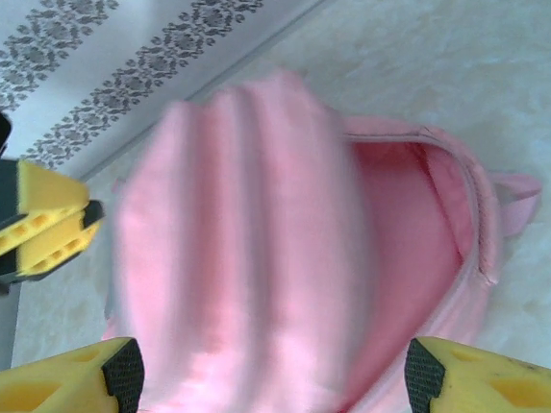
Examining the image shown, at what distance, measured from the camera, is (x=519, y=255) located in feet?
1.034

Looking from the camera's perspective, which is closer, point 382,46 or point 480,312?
point 480,312

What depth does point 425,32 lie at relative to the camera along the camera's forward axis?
17.11 inches

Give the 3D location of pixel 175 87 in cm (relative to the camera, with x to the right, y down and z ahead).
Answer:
(-17.4, -20.7, 65.9)

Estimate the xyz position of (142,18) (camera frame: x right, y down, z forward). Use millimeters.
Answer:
(-192, -271, 545)

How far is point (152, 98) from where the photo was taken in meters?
0.669

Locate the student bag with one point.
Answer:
(243, 266)

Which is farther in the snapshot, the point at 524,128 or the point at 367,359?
the point at 524,128

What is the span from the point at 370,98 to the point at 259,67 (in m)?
0.207

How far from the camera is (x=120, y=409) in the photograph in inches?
3.21

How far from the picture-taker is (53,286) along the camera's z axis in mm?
719

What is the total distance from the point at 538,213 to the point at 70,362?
1.176 feet

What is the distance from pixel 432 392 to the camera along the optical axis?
7.9 centimetres

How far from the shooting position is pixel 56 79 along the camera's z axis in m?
0.603

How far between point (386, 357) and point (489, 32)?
342mm

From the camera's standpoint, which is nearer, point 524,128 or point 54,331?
point 524,128

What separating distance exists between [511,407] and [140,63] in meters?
0.659

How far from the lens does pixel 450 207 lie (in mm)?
333
